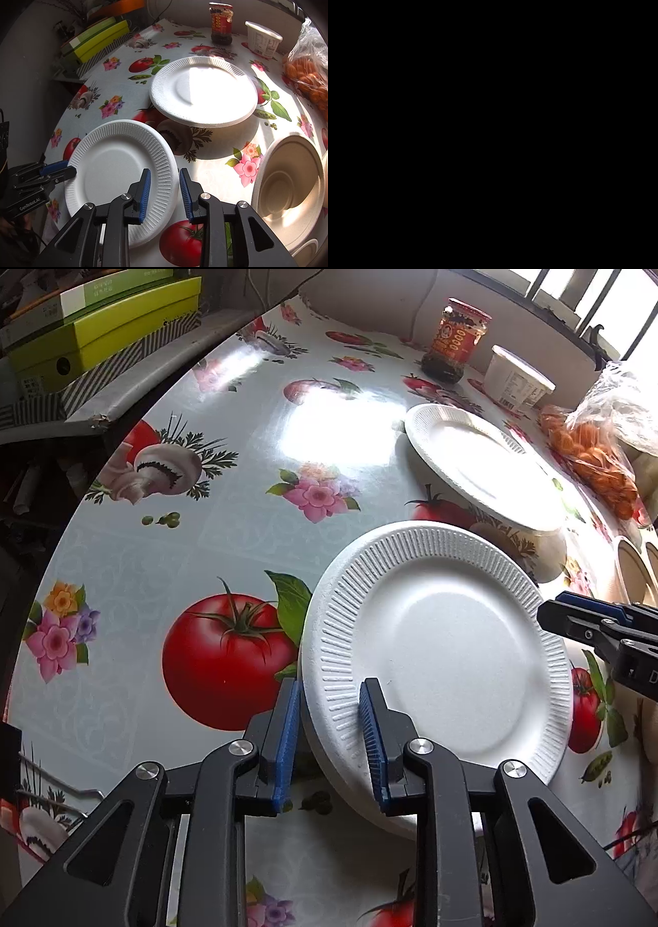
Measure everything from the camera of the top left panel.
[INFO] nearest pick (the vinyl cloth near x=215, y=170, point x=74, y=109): vinyl cloth near x=215, y=170
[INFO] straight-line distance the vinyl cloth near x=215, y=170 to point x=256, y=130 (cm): 8.6
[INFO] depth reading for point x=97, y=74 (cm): 28.4
